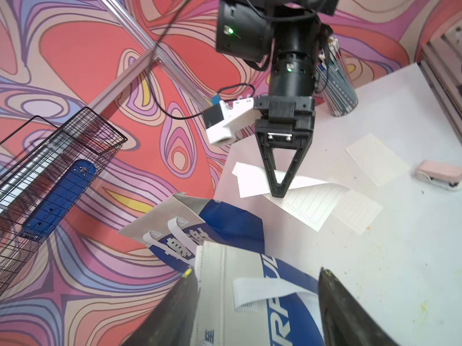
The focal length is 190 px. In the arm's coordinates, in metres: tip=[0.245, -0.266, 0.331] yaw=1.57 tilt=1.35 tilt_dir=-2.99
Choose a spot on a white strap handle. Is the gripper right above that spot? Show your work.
White strap handle: pixel (262, 292)
Spot straight below the gripper: below the picture
Offset right in the picture ≈ -0.075 m
Offset up in the picture ≈ 0.039 m
Picture right, in the arm's axes = (cos(yaw), sin(yaw)) = (cos(1.57), sin(1.57)) = (0.001, 1.000)
Picture up, in the arm's axes = (-sin(yaw), cos(yaw)) = (-1.000, 0.001)
Move = offset right · picture right + offset up · picture up = -0.075 · (0.001, 1.000) + 0.039 · (-1.000, 0.001) = (-0.039, -0.075) m
New position = tip + move = (0.245, -0.266) + (-0.039, -0.075) = (0.206, -0.341) m
Length of the move = √((-0.039)² + (-0.075)²) = 0.085 m
Lined up (within 0.02 m)? 0.085 ≥ 0.02, so no
